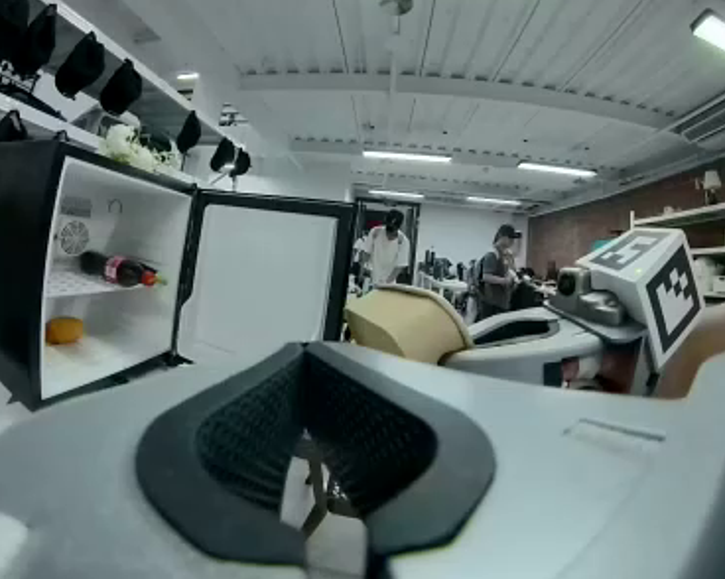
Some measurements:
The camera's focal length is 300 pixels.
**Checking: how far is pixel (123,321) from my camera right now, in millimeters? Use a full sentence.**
The camera sees pixel (123,321) at a depth of 689 millimeters.

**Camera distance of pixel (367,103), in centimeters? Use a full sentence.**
The camera is separated from pixel (367,103) by 303.5 centimeters.

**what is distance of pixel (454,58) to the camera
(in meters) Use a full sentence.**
The range from the camera to pixel (454,58) is 2.122 meters.

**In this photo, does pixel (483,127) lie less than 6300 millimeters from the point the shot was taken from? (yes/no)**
yes

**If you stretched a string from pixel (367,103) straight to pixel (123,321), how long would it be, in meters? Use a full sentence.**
Measured in 3D, the distance from pixel (367,103) to pixel (123,321) is 3.359 meters.

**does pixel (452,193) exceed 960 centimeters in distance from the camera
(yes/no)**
no

